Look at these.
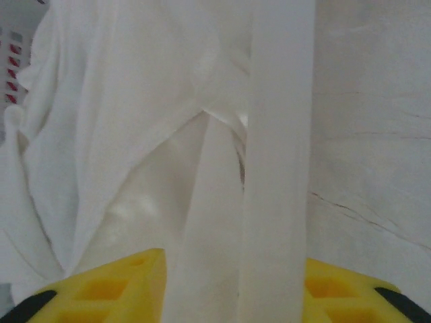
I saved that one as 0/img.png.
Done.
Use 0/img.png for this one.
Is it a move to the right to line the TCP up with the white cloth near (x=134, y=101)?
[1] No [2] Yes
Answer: 1
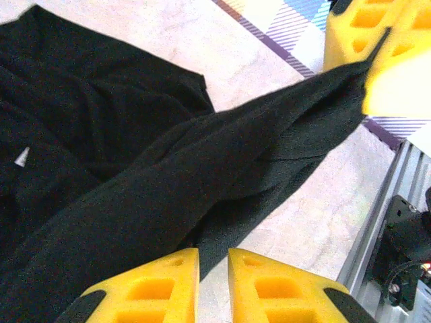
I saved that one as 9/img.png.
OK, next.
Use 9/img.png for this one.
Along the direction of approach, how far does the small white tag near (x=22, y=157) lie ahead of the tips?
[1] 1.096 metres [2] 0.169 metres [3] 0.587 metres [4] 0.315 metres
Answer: 2
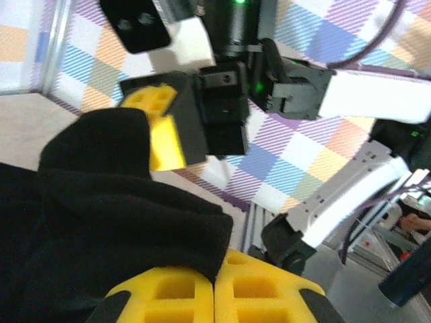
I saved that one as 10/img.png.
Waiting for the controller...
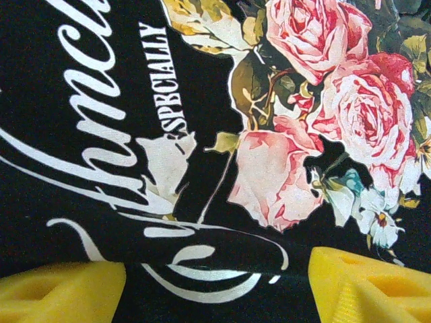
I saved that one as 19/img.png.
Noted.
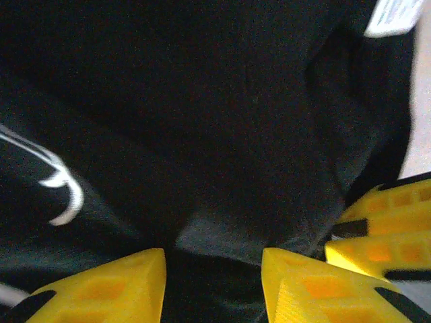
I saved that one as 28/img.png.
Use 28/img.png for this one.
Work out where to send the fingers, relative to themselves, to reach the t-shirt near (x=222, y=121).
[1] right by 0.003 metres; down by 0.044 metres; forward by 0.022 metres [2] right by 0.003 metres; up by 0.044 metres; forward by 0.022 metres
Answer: 2
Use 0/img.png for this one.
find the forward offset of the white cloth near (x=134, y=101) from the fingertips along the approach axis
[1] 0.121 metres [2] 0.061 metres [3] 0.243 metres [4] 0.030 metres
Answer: 1
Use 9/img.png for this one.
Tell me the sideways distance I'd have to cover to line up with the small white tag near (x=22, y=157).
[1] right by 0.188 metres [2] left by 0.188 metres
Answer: 2
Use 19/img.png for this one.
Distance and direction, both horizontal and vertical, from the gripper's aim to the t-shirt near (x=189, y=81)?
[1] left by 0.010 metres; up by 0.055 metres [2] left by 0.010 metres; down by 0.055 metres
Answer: 1
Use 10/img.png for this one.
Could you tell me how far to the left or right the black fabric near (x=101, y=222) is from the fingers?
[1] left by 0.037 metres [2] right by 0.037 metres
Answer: 1
